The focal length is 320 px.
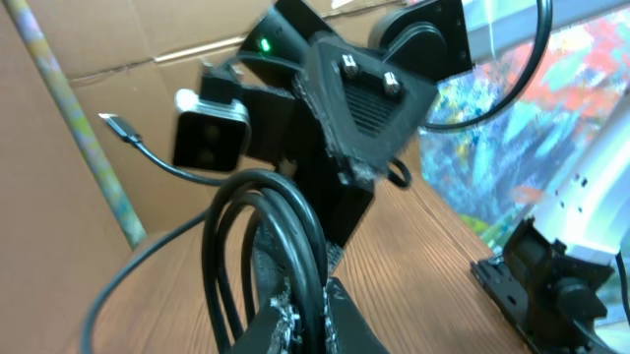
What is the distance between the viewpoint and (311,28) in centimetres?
24.1

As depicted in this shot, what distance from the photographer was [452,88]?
32.83 inches

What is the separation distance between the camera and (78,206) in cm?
69.1

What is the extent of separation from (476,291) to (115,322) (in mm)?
654

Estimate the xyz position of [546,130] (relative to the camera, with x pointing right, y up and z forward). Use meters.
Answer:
(0.657, 0.135, 0.901)

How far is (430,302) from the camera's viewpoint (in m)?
0.50

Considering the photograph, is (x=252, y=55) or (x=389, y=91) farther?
(x=252, y=55)

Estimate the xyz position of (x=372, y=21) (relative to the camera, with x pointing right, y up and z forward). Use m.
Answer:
(0.131, 0.362, 0.737)

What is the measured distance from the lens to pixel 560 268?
0.31m

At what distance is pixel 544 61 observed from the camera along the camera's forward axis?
0.82 meters

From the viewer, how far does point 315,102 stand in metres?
0.13

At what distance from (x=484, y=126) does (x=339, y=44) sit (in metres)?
0.86

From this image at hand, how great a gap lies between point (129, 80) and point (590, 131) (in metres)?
1.24

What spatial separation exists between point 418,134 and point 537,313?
1.910 ft

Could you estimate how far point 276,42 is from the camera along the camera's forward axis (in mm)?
236

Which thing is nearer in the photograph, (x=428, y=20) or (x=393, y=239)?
(x=428, y=20)

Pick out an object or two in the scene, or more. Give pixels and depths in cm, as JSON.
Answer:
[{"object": "cardboard wall", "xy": [119, 59], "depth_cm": 72.2}]

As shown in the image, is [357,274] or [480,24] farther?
[357,274]
